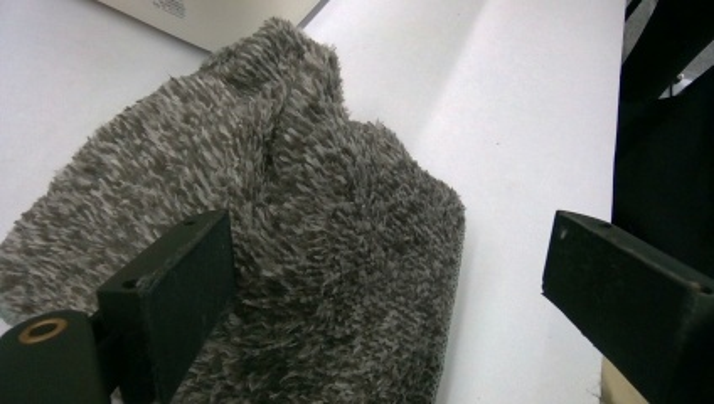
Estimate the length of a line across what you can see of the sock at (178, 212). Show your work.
True size: about 15.7 cm
Edges: (24, 212), (463, 212)
Size in pixels = 463 - 24 = 439 px
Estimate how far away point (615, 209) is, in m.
0.285
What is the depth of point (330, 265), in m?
0.101
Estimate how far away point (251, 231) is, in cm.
10.1
